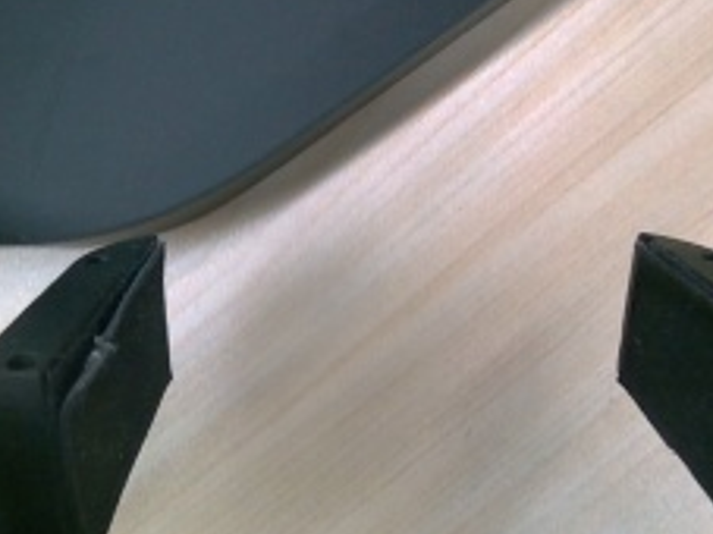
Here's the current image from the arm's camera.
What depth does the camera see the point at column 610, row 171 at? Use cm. Estimated at 15.8 centimetres.
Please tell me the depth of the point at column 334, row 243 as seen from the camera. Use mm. That's 154 millimetres.
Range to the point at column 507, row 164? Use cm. Estimated at 15.6 centimetres.
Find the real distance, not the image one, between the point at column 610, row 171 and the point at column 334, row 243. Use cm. 6.6 centimetres or so.
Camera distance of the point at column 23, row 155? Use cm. It's 15.0 centimetres away.
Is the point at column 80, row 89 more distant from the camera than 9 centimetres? Yes
